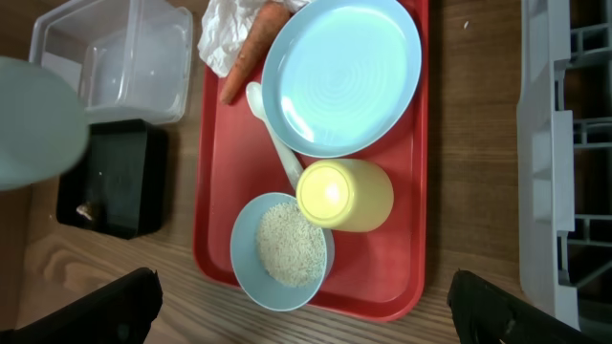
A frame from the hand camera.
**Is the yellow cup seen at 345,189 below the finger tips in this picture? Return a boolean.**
False.

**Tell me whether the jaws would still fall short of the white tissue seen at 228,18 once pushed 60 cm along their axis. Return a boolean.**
False

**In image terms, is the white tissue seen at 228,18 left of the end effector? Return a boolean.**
True

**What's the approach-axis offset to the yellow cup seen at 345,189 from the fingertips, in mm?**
144 mm along the approach axis.

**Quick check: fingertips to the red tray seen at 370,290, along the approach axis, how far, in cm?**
The red tray seen at 370,290 is 16.2 cm ahead.

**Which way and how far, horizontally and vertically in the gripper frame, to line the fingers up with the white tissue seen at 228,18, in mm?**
Go 103 mm to the left and 86 mm up.

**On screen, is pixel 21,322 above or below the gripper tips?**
Pixel 21,322 appears below the gripper tips in the photo.

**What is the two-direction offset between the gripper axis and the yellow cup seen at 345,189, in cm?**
The in-plane displacement from the gripper axis to the yellow cup seen at 345,189 amounts to 3.3 cm to the right and 4.3 cm down.

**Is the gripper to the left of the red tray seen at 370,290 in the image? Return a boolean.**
True

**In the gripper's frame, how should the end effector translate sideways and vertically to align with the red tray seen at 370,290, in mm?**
The in-plane displacement from the gripper axis to the red tray seen at 370,290 amounts to 67 mm to the right and 168 mm down.

